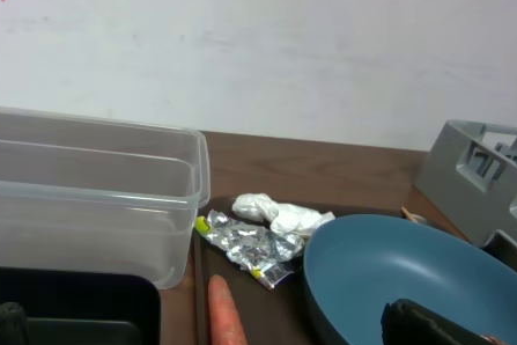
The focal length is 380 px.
**Question:** If the camera were rotated 180 degrees about its viewing axis, would the foil wrapper appear to the left of the gripper?
a. no
b. yes
**Answer:** b. yes

**Question:** If the hand sits mid-frame, which side of it, right or left, has more room to spare because of the blue plate at x=381, y=258?
a. right
b. left
**Answer:** b. left

**Question:** Of two statements, 'the blue plate at x=381, y=258 is left of the centre' and 'the blue plate at x=381, y=258 is right of the centre', which is true, the second or the first?
a. the first
b. the second
**Answer:** b. the second

